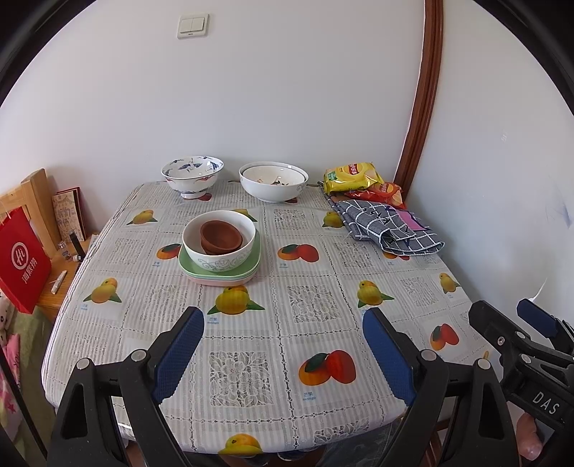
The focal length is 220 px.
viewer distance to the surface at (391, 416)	214 mm
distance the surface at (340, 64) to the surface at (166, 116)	568 mm
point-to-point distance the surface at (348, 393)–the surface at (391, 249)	341 mm
